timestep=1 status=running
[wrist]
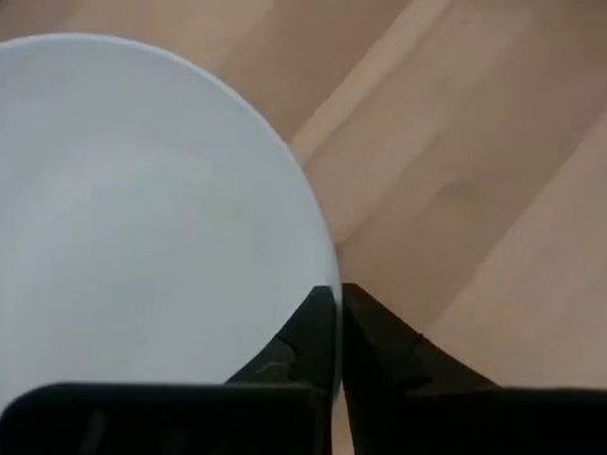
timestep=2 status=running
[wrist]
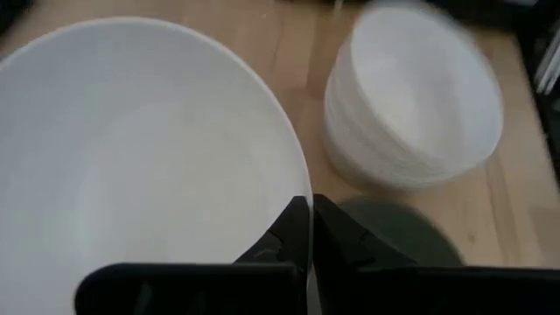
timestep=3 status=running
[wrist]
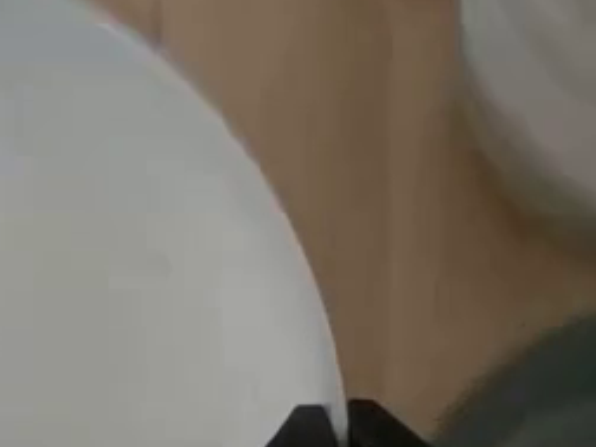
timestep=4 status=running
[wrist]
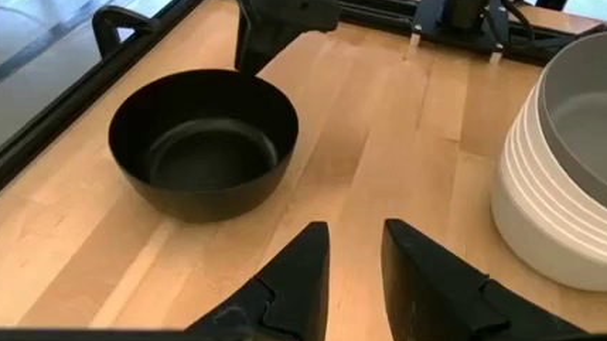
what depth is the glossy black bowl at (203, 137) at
roughly 45.7 centimeters
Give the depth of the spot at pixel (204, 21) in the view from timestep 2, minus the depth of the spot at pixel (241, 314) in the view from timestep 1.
26.3 centimeters
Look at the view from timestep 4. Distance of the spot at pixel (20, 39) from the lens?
roughly 210.6 centimeters
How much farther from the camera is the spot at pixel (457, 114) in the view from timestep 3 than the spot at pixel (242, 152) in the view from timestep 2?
15.9 centimeters
